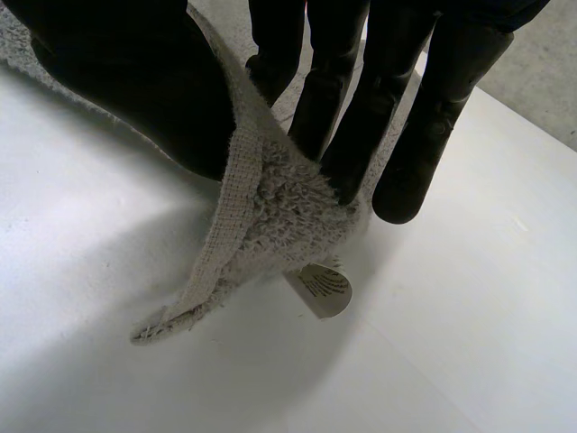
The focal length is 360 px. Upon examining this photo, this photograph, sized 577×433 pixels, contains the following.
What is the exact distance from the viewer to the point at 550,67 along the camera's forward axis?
49.8 cm

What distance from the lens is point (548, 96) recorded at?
511 millimetres

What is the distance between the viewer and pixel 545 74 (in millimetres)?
504

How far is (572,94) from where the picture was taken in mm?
494

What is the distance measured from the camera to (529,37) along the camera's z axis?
19.68 inches

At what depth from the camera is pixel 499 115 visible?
482 millimetres

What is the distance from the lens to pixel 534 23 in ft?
1.61

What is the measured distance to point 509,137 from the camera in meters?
0.43
